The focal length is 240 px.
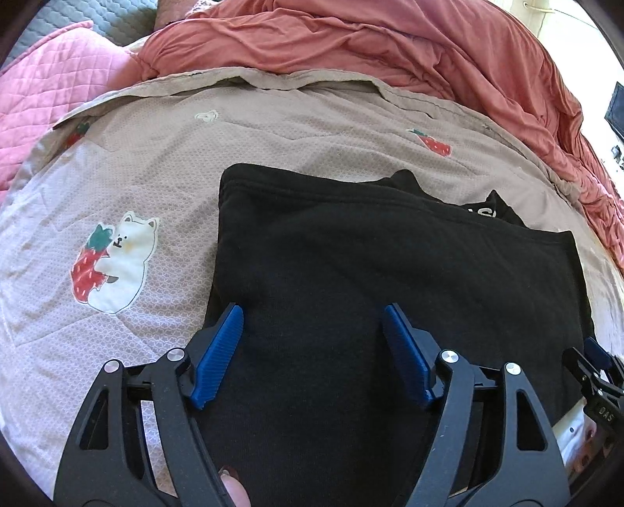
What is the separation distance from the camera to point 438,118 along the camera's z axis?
355 mm

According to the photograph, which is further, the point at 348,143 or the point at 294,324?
the point at 348,143

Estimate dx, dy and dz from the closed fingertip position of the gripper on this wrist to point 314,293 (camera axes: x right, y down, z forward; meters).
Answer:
(0.002, -0.012, -0.010)

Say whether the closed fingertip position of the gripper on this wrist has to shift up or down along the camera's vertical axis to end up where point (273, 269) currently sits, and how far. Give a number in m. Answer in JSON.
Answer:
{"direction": "up", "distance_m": 0.024}

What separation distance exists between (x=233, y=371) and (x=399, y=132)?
1.047ft

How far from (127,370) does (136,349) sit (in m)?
0.063

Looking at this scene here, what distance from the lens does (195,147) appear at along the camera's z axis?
8.68 inches

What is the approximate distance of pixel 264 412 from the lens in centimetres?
8.7

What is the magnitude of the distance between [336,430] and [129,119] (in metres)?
0.415

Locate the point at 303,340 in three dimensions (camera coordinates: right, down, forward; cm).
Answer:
(-0.4, 4.3, 10.7)

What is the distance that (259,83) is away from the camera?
32.5 cm

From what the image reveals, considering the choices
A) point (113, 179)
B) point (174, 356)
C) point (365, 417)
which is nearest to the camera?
point (174, 356)

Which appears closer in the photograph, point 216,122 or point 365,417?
point 365,417

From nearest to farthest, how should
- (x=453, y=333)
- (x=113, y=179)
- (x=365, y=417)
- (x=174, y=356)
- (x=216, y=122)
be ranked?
(x=174, y=356)
(x=365, y=417)
(x=453, y=333)
(x=113, y=179)
(x=216, y=122)

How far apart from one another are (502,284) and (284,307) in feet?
0.524

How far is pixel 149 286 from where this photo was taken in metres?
0.136

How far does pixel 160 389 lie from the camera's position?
5.2 cm

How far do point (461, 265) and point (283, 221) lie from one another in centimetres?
12.2

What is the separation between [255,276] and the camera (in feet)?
0.399

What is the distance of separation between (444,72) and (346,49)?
22.8 cm

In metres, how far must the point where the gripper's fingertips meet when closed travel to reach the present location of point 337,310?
0.020

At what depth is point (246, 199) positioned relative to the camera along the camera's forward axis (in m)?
0.142

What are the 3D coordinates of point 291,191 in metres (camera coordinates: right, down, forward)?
(-0.013, -0.036, 0.149)

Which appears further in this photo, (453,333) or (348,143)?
(348,143)

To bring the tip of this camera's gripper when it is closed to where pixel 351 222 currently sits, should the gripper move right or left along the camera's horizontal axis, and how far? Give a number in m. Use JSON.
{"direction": "right", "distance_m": 0.024}

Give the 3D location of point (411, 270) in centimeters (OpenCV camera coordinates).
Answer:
(5.8, 1.2, 13.2)

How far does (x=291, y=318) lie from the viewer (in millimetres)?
112
